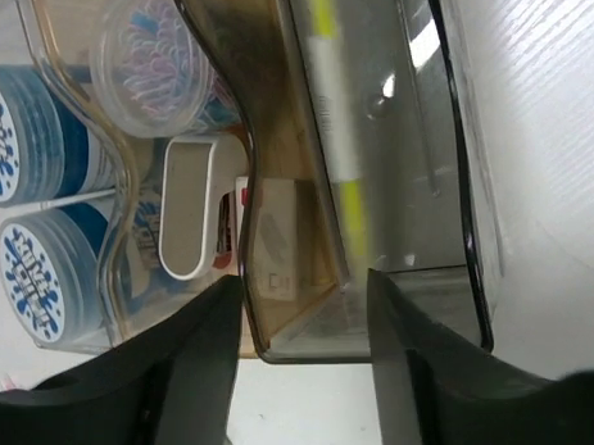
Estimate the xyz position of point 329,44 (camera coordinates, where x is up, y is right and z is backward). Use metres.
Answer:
(0.075, 0.014, -0.211)

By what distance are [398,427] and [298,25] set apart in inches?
6.89

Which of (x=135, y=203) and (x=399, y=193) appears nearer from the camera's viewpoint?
(x=399, y=193)

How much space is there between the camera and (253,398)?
285 millimetres

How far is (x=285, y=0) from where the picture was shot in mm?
216

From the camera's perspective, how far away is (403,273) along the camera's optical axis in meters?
0.214

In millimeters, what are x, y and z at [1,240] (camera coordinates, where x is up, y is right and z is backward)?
(-8, -140, -246)

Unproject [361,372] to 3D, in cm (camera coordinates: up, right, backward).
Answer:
(-7.1, 3.1, -24.1)

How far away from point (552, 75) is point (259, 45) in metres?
0.109

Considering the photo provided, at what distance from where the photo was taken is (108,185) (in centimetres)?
25.9

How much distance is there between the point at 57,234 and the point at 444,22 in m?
0.181

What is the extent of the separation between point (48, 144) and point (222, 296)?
14.0 cm

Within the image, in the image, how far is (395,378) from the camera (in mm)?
94

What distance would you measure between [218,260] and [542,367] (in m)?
0.142

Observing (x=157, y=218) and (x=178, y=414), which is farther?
(x=157, y=218)

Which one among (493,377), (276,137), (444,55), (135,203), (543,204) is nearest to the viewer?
(493,377)

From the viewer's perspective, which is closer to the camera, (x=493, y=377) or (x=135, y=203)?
(x=493, y=377)

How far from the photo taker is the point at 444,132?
19.3 centimetres

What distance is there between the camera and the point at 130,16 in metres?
0.200

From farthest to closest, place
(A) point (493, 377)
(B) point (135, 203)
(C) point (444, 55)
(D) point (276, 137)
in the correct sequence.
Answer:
1. (B) point (135, 203)
2. (D) point (276, 137)
3. (C) point (444, 55)
4. (A) point (493, 377)

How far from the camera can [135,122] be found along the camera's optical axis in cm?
20.9

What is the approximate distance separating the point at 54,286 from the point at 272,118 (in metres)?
0.119

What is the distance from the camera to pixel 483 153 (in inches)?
7.39
